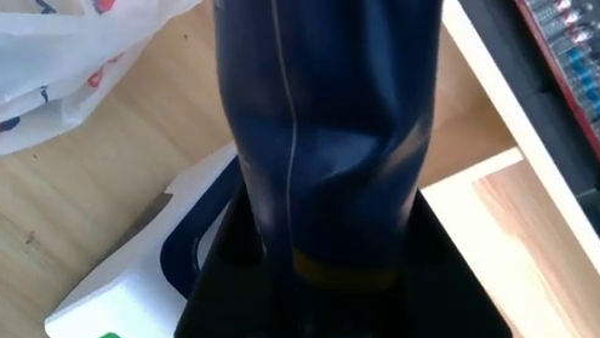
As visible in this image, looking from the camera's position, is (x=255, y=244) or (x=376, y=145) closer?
(x=376, y=145)

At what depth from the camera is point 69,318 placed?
150mm

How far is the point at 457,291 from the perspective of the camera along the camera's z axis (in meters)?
0.076

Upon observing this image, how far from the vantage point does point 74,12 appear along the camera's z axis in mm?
241

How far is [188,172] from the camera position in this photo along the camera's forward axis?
22.2cm

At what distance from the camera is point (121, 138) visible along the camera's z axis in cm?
23.1

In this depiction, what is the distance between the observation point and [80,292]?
155 millimetres

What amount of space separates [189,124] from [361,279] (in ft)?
0.772

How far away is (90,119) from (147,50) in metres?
0.084

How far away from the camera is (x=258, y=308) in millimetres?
73

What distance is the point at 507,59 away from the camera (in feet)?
6.715

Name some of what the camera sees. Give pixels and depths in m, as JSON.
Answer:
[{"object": "packet", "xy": [327, 99], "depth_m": 0.052}, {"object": "scanner box", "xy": [141, 304], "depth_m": 0.141}]

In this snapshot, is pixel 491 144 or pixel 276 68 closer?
pixel 276 68

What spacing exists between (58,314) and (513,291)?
0.655 meters

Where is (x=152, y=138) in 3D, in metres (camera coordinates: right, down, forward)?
(-0.094, -0.019, 0.249)

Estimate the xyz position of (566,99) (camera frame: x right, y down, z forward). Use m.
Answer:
(1.370, -0.356, 2.056)

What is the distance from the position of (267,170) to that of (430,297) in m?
0.040

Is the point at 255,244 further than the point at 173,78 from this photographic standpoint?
No
